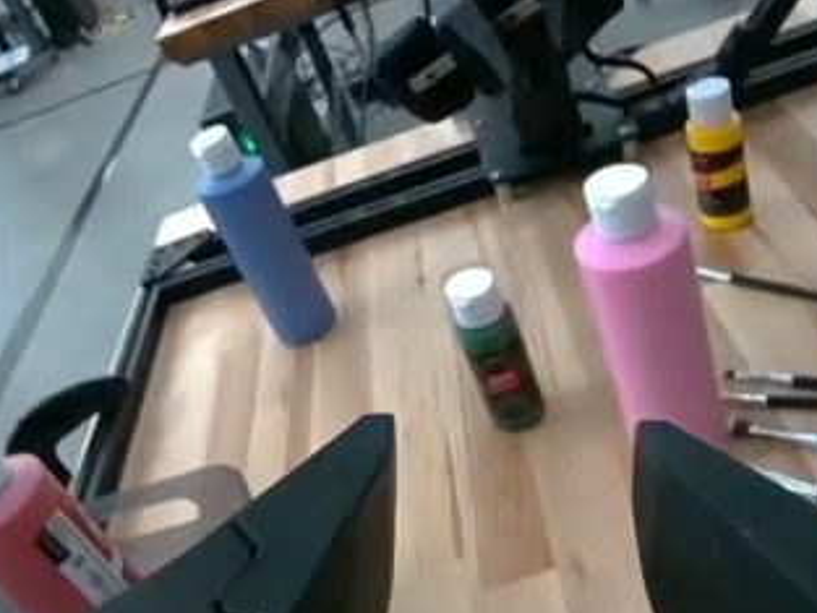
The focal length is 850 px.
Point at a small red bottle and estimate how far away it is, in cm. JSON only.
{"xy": [14, 525], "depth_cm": 36.6}
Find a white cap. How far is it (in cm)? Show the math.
Location: (619, 191)
Endpoints: (611, 168), (632, 238)
Apparent size = √((632 − 611)² + (238 − 168)²) = 73 px
Physical size ≈ 3.1 cm
Depth = focal length × physical size ÷ apparent size = 850 × 3.1 ÷ 73 = 36.1 cm
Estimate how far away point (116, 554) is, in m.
0.416
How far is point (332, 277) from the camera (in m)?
0.697
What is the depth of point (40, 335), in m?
2.731
